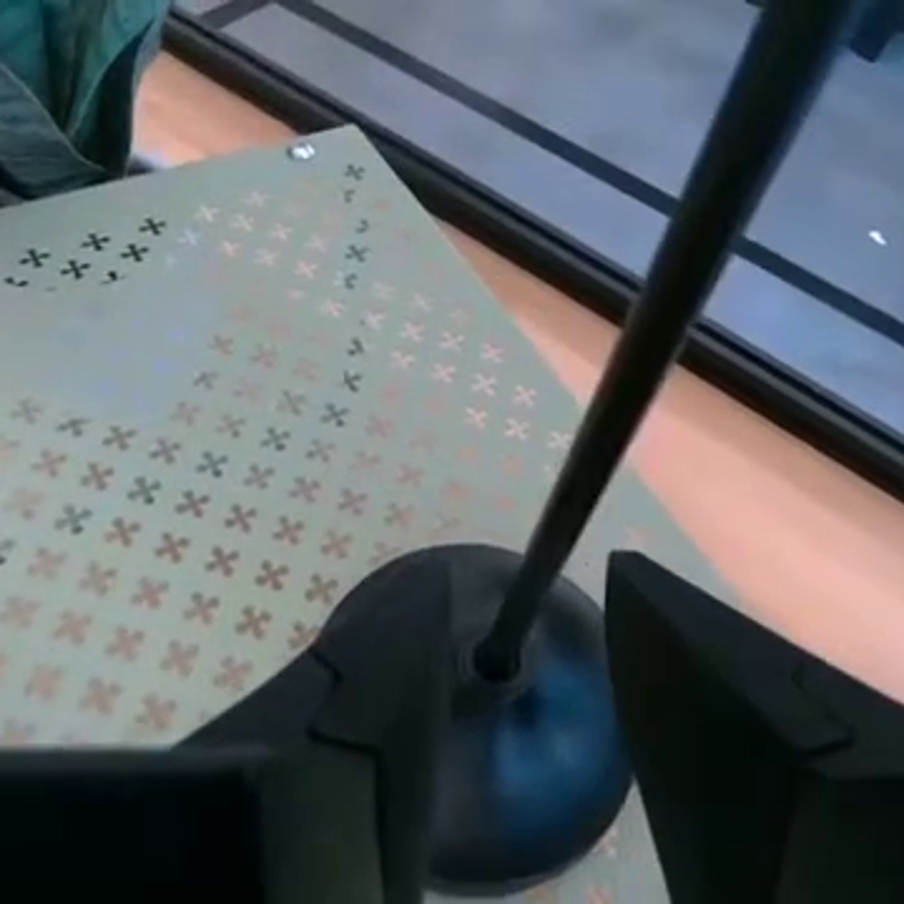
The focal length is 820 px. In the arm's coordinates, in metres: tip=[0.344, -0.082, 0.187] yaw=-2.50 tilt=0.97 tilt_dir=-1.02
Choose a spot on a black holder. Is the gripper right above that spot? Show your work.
Black holder: pixel (533, 777)
Spot straight below the gripper: (539, 585)
Offset right in the image ≈ 0.007 m
Offset up in the image ≈ -0.014 m
Image right, in the arm's axes = (cos(yaw), sin(yaw)) = (cos(-2.50), sin(-2.50)) = (-0.801, -0.598)
Image up, in the arm's axes = (-sin(yaw), cos(yaw)) = (0.598, -0.801)
Move = offset right · image right + offset up · image up = 0.007 · (-0.801, -0.598) + (-0.014) · (0.598, -0.801) = (-0.014, 0.007) m
Goal = tip + move = (0.344, -0.082) + (-0.014, 0.007) = (0.330, -0.075) m
Distance to move = √((-0.014)² + 0.007²) = 0.016 m
Lined up (within 0.02 m)? 0.016 < 0.02, so yes
